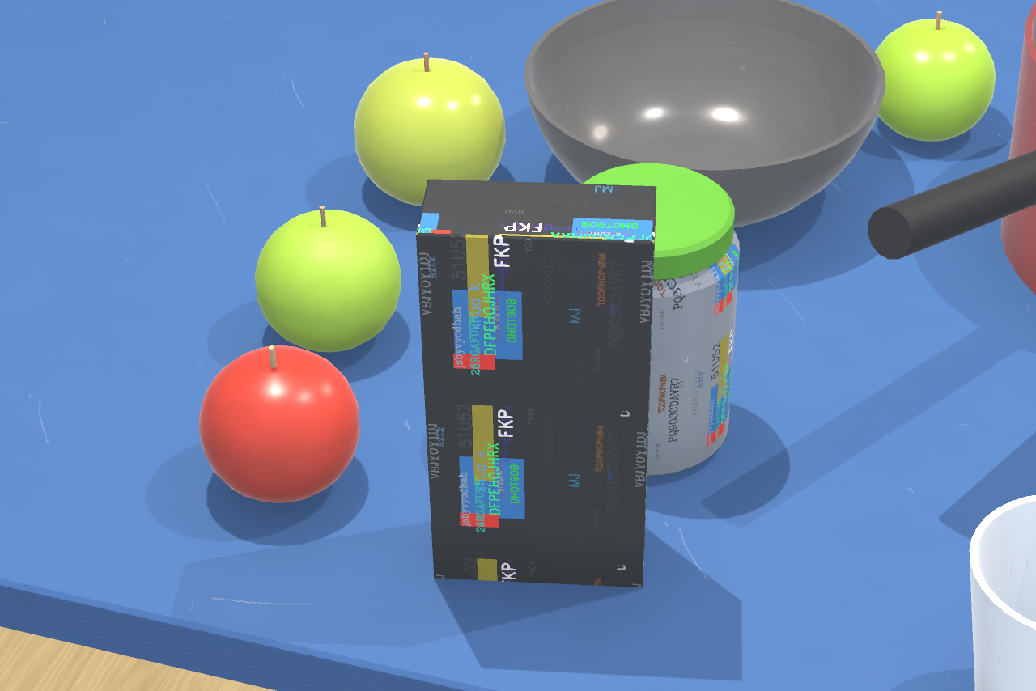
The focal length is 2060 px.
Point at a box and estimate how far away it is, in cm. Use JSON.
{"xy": [537, 378], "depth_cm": 79.7}
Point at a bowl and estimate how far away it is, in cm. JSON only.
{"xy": [708, 95], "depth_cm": 114.4}
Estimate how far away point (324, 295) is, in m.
0.951
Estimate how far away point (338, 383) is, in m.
0.887
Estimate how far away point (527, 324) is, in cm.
78.2
